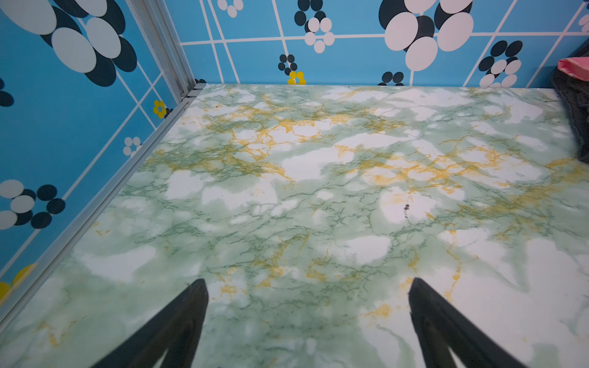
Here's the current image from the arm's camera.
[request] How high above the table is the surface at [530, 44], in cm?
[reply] 5.1 cm
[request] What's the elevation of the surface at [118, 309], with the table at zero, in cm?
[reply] 0.0 cm
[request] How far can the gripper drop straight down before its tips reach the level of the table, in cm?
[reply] 8.1 cm
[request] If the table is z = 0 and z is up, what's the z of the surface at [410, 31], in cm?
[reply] 7.0 cm
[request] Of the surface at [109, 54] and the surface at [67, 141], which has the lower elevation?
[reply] The surface at [67, 141]
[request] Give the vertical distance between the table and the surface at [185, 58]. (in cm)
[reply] 2.9 cm
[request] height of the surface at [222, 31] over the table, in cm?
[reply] 7.2 cm
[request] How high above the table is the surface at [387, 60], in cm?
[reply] 2.3 cm
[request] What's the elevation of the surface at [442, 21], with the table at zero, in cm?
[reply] 8.3 cm
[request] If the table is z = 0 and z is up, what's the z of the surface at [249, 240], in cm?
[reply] 0.0 cm
